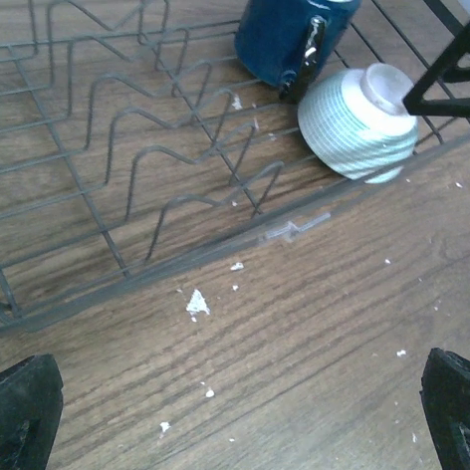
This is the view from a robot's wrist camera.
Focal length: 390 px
With 12 o'clock as straight ahead, which is closer to the direction of the rack located at x=103, y=153 for a viewer at the camera looking where it looks: 9 o'clock or 3 o'clock? Return JSON.
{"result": "9 o'clock"}
Someone sees this photo reflected in a mirror. Which half, left or right, should they look at to find the part of the rack located at x=103, y=153? Return JSON.
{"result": "right"}
